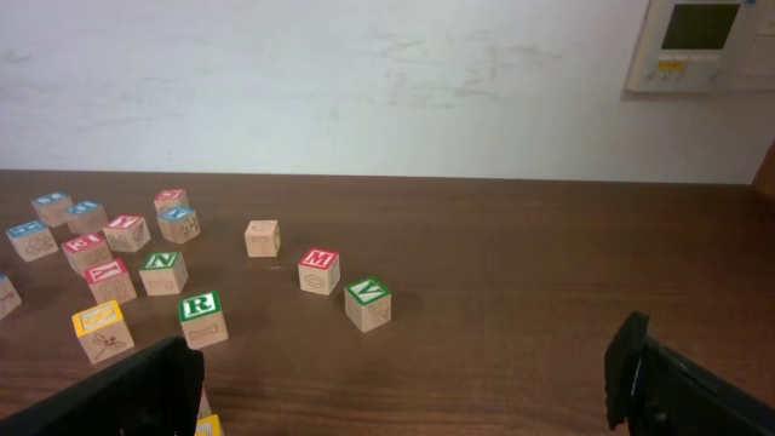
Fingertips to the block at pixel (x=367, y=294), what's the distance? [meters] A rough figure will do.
0.24
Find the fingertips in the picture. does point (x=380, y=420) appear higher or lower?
lower
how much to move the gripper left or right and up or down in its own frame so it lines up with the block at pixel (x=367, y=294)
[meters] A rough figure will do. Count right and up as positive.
-0.02, -0.13
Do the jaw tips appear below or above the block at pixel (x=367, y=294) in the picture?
below
